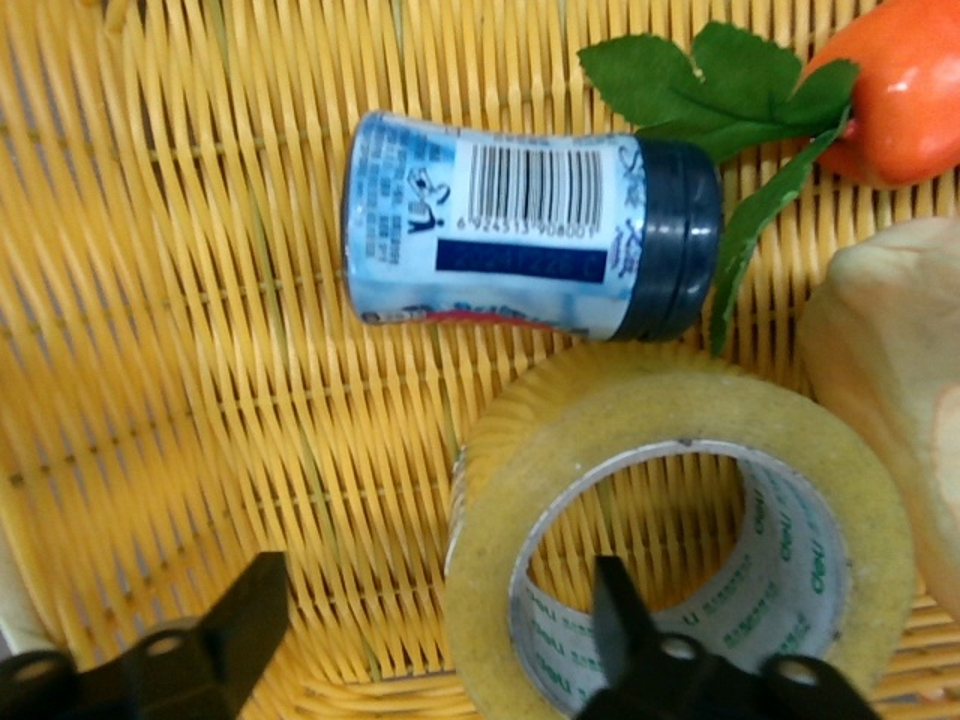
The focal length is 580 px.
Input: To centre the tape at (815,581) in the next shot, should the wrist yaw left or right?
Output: right
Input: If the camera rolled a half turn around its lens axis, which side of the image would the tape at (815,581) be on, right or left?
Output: left
